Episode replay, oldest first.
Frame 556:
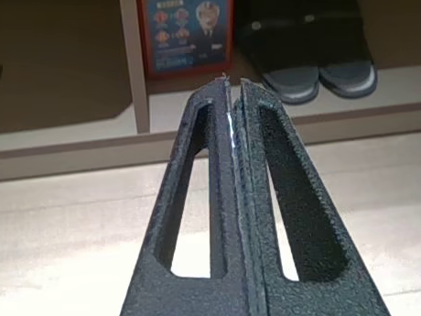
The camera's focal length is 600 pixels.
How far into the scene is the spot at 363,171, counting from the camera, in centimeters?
90.5
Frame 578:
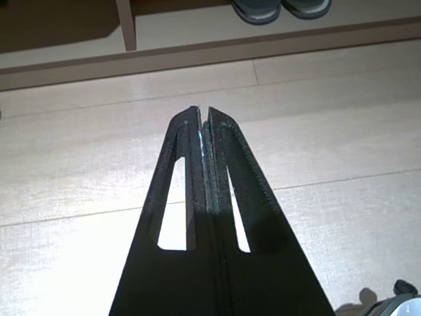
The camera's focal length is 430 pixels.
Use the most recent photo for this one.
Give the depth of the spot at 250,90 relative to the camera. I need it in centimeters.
78.8
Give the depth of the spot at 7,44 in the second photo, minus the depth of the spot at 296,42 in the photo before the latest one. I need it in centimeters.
-21.6
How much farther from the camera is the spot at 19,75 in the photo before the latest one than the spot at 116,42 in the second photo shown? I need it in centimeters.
19.3
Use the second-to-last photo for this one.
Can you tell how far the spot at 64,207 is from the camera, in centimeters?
86.0
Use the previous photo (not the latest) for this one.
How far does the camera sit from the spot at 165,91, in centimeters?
89.7
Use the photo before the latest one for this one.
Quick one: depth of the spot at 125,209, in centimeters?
86.0
